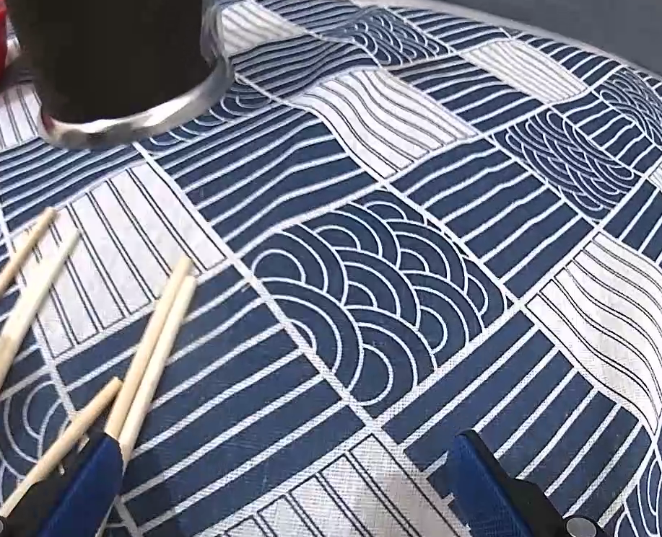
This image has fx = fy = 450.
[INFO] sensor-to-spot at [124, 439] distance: 11cm
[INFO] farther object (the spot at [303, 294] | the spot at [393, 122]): the spot at [393, 122]
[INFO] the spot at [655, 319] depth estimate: 16cm
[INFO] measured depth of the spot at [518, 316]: 15cm
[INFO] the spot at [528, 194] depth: 19cm
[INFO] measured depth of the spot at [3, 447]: 11cm
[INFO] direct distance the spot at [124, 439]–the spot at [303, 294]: 7cm
